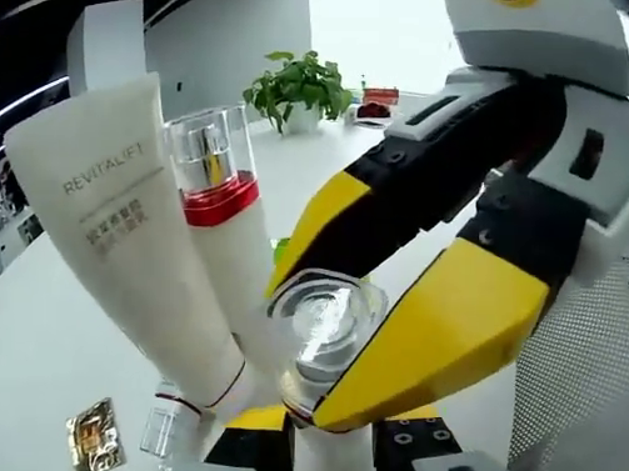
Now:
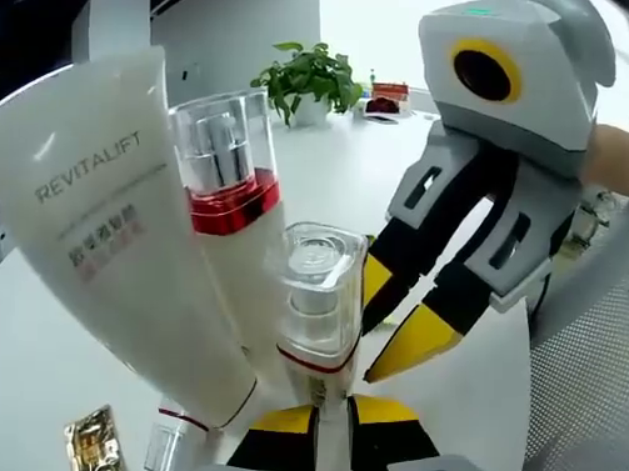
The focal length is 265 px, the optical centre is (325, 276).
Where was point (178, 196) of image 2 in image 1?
[173, 194]
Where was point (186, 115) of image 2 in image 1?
[179, 128]
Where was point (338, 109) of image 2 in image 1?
[329, 116]
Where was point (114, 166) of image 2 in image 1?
[122, 169]
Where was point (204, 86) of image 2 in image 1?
[198, 96]
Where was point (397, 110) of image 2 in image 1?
[387, 114]
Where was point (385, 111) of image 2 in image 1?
[376, 116]
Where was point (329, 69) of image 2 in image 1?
[319, 76]
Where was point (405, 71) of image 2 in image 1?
[396, 76]
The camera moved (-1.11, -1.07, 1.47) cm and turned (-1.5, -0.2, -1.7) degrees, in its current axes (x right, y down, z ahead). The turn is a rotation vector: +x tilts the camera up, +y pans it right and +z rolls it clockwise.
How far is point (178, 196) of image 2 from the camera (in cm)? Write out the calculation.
Match in image 1: (173, 194)
Lens distortion: too large to triangulate
Depth by eye ≈ 6.7 cm
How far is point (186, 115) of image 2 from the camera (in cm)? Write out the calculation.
Match in image 1: (179, 128)
Lens distortion: too large to triangulate
Depth by eye ≈ 6.2 cm
